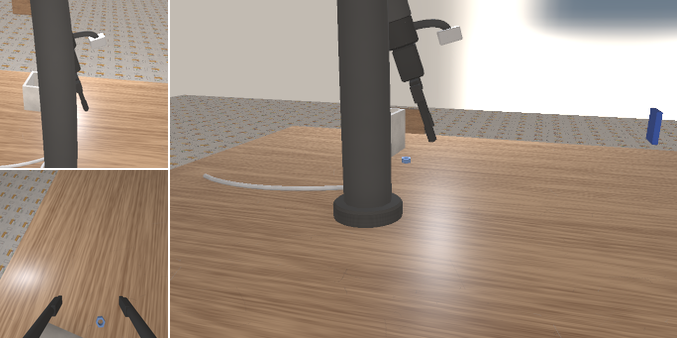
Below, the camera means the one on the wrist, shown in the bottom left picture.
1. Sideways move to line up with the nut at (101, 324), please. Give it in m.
right: 0.022
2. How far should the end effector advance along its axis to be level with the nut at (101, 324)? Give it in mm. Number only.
26
